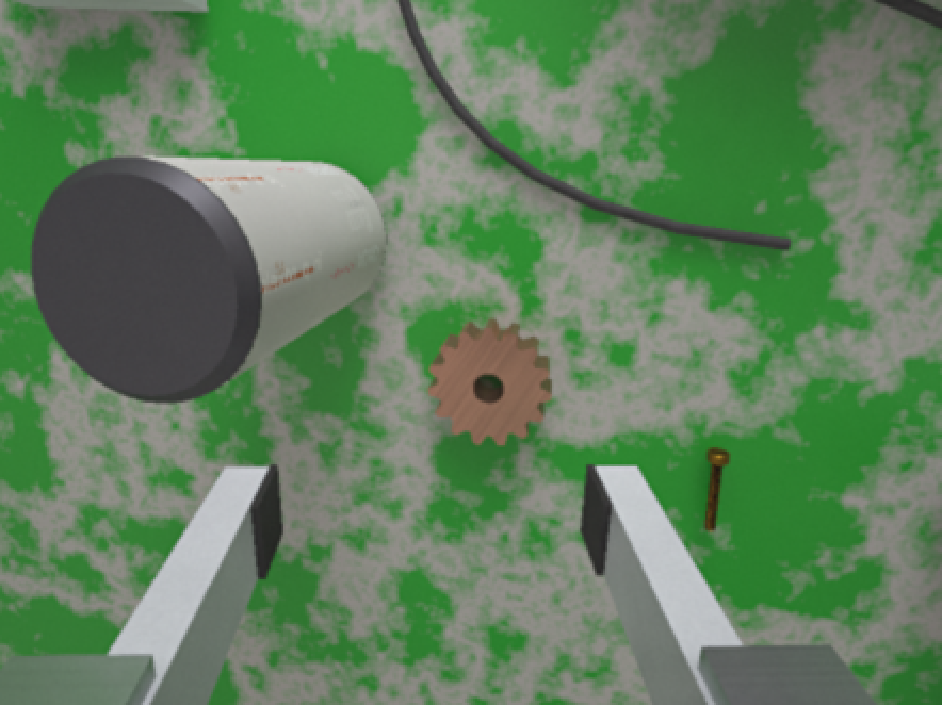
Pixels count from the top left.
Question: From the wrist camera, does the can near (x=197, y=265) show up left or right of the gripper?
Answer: Left

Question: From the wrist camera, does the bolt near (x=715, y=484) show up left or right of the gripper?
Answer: Right

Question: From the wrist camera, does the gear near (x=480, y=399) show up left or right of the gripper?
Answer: Right

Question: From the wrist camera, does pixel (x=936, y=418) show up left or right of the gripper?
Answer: Right

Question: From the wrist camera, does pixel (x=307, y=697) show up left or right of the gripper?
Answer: Left

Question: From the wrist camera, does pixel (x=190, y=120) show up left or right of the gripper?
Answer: Left

